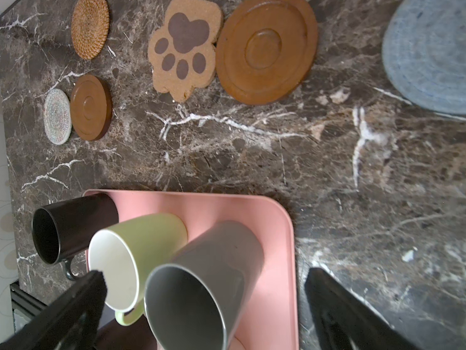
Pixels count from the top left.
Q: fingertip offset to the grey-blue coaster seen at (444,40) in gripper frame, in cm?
right by 19; up by 9; forward by 12
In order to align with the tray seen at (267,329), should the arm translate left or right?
right
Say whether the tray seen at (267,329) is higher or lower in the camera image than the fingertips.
Lower.
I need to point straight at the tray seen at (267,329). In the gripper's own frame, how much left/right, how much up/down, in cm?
right by 8; down by 19
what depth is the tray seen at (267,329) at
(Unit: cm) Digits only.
25
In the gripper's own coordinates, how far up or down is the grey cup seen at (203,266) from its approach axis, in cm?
down by 6
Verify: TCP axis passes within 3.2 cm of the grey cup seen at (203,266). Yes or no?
No.
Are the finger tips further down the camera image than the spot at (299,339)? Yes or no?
No.
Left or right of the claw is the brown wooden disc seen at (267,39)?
right
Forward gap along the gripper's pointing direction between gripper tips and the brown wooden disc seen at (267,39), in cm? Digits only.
20
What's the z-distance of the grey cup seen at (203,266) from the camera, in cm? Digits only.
17
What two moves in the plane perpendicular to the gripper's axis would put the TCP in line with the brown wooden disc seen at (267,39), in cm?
right by 7; up by 10
